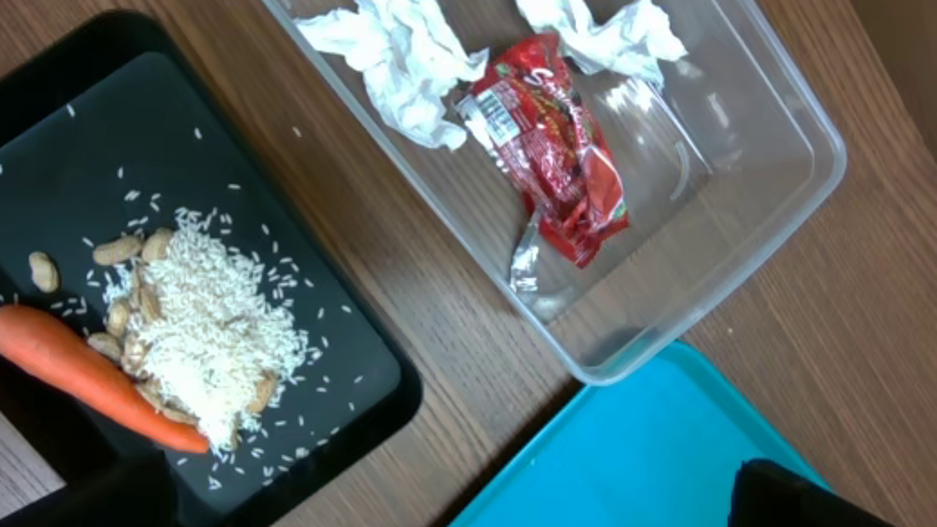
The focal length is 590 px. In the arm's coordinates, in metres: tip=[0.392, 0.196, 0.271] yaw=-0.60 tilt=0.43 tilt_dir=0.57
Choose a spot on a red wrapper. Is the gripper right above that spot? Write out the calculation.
Red wrapper: pixel (522, 110)
Going straight down, the gripper lands at: (376, 298)
Offset right in the image ≈ 0.084 m
Offset up in the image ≈ 0.113 m
Image right, in the arm's axes = (cos(yaw), sin(yaw)) = (cos(-0.60), sin(-0.60)) = (0.825, -0.565)
Image up, in the arm's axes = (-sin(yaw), cos(yaw)) = (0.565, 0.825)
Move = offset right * image right + offset up * image up = 0.084 * (0.825, -0.565) + 0.113 * (0.565, 0.825) = (0.133, 0.046) m
Goal = tip + move = (0.392, 0.196) + (0.133, 0.046) = (0.525, 0.242) m
Length of the move = sqrt(0.133^2 + 0.046^2) = 0.141 m
Lined up (within 0.02 m)? 0.141 >= 0.02, so no
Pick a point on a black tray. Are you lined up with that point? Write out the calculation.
Black tray: pixel (98, 125)
Going straight down, the gripper lands at: (376, 298)
Offset right in the image ≈ -0.158 m
Offset up in the image ≈ 0.099 m
Image right, in the arm's axes = (cos(yaw), sin(yaw)) = (cos(-0.60), sin(-0.60)) = (0.825, -0.565)
Image up, in the arm's axes = (-sin(yaw), cos(yaw)) = (0.565, 0.825)
Move = offset right * image right + offset up * image up = -0.158 * (0.825, -0.565) + 0.099 * (0.565, 0.825) = (-0.074, 0.171) m
Goal = tip + move = (0.392, 0.196) + (-0.074, 0.171) = (0.318, 0.367) m
Length of the move = sqrt((-0.074)^2 + 0.171^2) = 0.186 m
Lined up (within 0.02 m)? 0.186 >= 0.02, so no
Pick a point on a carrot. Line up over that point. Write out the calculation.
Carrot: pixel (33, 338)
Going straight down, the gripper lands at: (376, 298)
Offset right in the image ≈ -0.183 m
Offset up in the image ≈ -0.018 m
Image right, in the arm's axes = (cos(yaw), sin(yaw)) = (cos(-0.60), sin(-0.60)) = (0.825, -0.565)
Image up, in the arm's axes = (-sin(yaw), cos(yaw)) = (0.565, 0.825)
Move = offset right * image right + offset up * image up = -0.183 * (0.825, -0.565) + (-0.018) * (0.565, 0.825) = (-0.161, 0.089) m
Goal = tip + move = (0.392, 0.196) + (-0.161, 0.089) = (0.231, 0.285) m
Length of the move = sqrt((-0.161)^2 + 0.089^2) = 0.184 m
Lined up already (within 0.02 m)? 0.184 >= 0.02, so no
